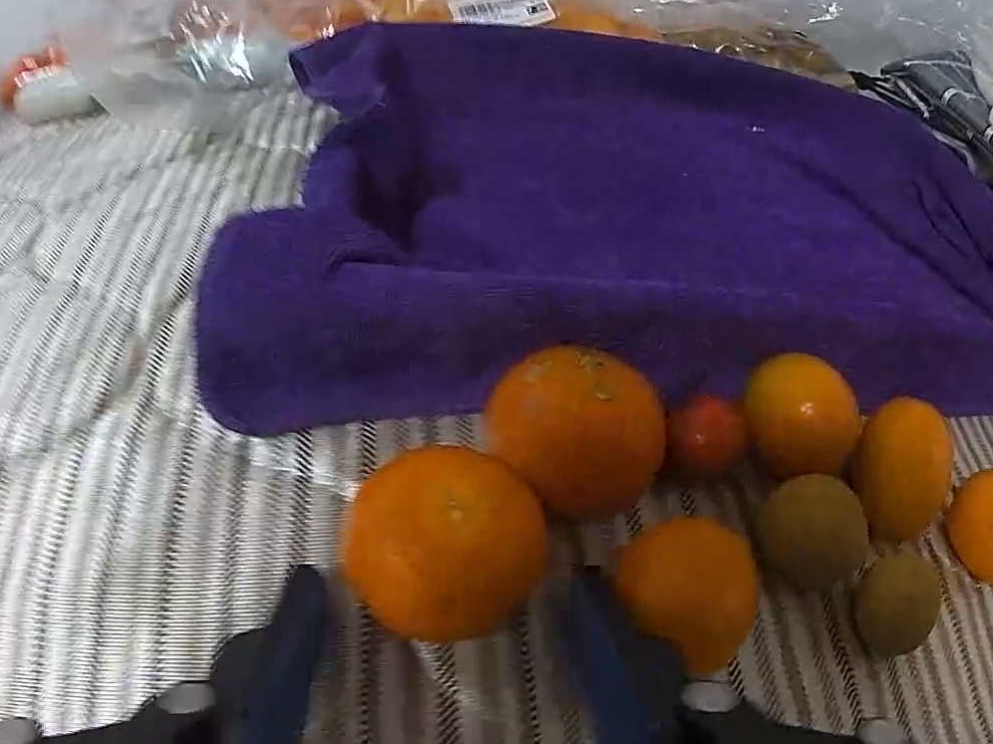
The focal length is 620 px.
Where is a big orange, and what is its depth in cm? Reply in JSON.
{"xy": [445, 556], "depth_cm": 10.7}
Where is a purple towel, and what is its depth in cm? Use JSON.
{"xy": [657, 262], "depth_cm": 19.2}
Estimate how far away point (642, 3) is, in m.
0.30
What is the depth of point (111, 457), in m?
0.15
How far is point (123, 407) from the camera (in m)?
0.16
